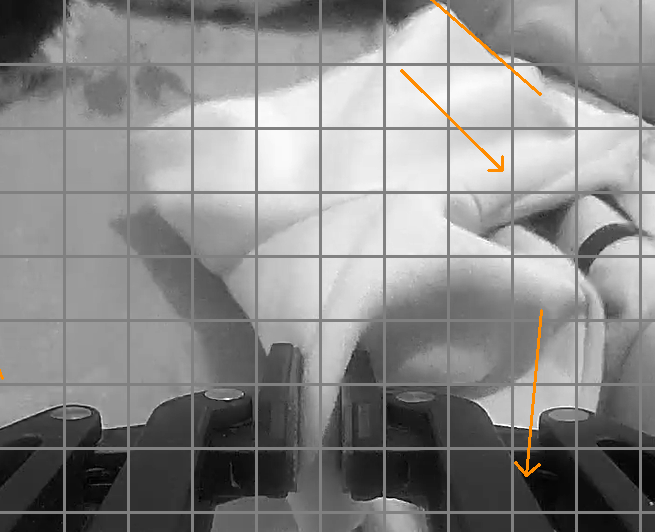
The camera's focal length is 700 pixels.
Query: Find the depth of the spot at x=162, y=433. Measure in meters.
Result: 0.092 meters
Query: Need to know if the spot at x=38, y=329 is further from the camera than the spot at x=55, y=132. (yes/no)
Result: No
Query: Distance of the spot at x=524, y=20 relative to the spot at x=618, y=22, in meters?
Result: 0.103 meters
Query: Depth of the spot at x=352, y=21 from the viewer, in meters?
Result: 0.698 meters
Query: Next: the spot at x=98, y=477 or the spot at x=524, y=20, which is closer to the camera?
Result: The spot at x=98, y=477
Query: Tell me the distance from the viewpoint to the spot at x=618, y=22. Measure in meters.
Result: 0.659 meters
